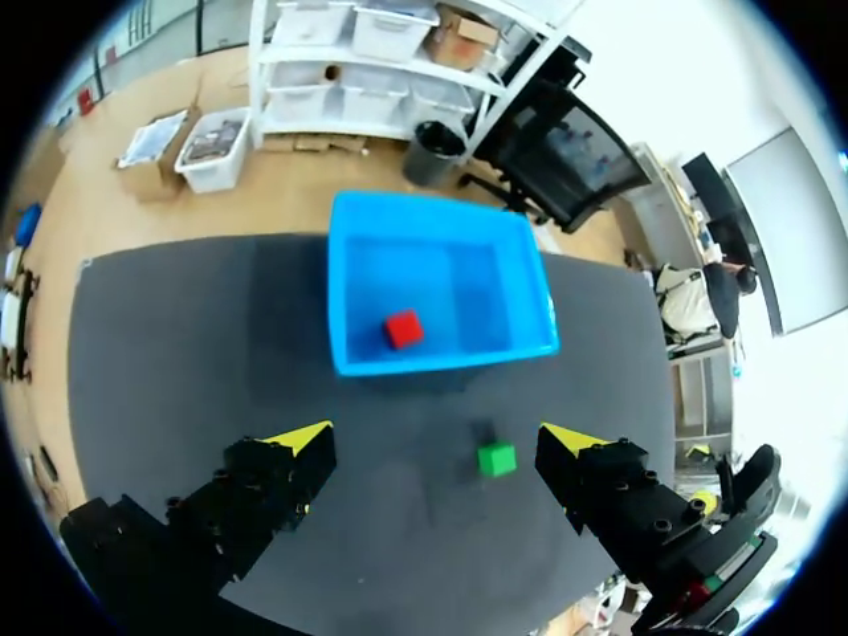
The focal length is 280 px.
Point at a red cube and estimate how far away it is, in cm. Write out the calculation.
Pixel: (404, 327)
Opposite edges: (387, 336), (419, 323)
Span in pixels = sqrt((419 - 387)**2 + (336 - 323)**2) = 35 px
Physical span ~ 3.3 cm
Depth = focal length * physical span / span in pixels = 280 * 3.3 / 35 = 26.4 cm
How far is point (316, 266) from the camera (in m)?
0.28
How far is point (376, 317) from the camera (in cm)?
28.8
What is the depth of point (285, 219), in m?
0.98
